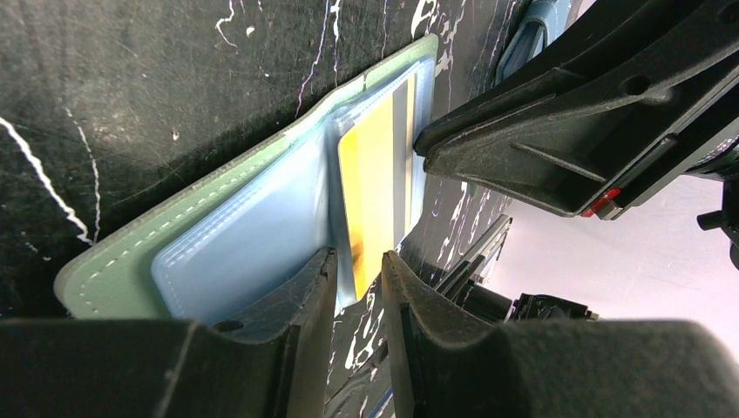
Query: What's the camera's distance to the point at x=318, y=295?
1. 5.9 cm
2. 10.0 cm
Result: 2
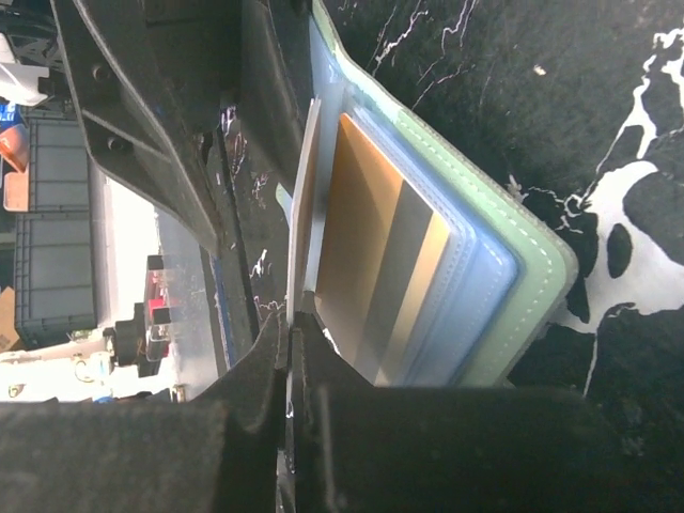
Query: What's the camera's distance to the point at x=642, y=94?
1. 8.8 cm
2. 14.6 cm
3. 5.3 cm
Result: 1
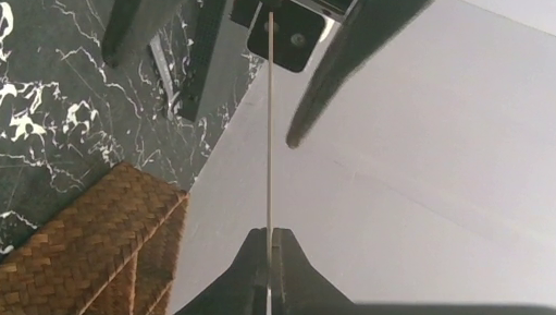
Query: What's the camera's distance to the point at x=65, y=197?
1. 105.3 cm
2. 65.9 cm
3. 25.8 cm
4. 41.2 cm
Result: 4
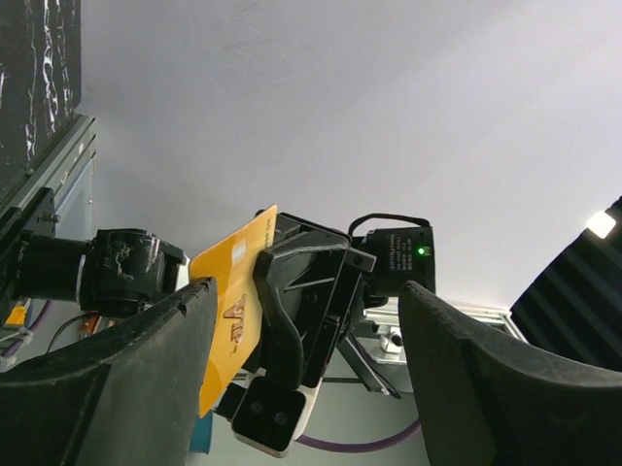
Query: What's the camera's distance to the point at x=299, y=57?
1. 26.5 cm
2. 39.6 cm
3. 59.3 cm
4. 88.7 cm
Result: 3
